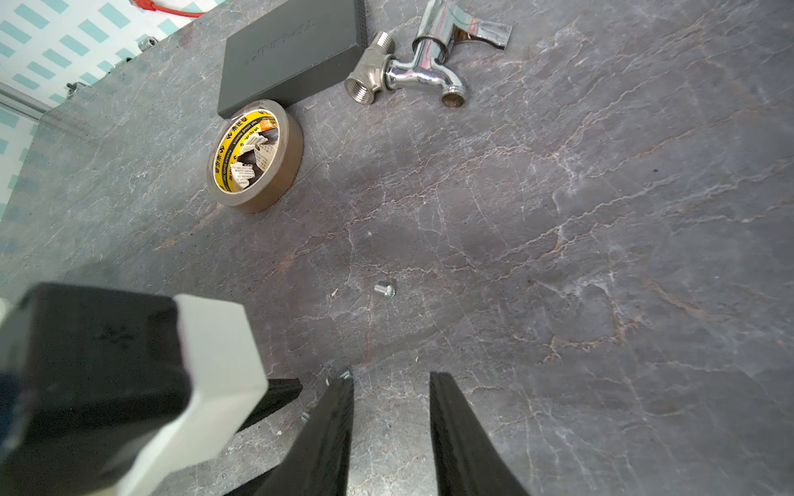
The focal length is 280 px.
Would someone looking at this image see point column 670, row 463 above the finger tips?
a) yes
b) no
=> b
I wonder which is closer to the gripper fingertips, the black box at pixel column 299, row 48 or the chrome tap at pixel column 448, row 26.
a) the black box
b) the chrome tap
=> b
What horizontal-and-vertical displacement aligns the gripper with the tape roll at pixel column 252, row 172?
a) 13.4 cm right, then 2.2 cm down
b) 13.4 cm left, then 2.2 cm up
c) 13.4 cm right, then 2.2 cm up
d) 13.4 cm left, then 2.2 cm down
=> b
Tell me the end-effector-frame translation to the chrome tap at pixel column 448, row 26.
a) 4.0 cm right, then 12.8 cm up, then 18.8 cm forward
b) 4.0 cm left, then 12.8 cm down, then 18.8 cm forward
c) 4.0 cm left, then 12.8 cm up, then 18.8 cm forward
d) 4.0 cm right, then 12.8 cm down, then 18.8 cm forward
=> a
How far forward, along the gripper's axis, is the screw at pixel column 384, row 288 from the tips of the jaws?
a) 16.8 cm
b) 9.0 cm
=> b
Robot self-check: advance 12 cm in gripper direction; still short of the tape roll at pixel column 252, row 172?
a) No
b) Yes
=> b
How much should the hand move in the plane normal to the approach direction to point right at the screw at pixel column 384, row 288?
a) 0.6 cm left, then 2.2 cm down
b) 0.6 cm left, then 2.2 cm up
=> a
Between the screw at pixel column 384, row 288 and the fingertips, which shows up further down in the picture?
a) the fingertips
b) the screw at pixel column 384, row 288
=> a
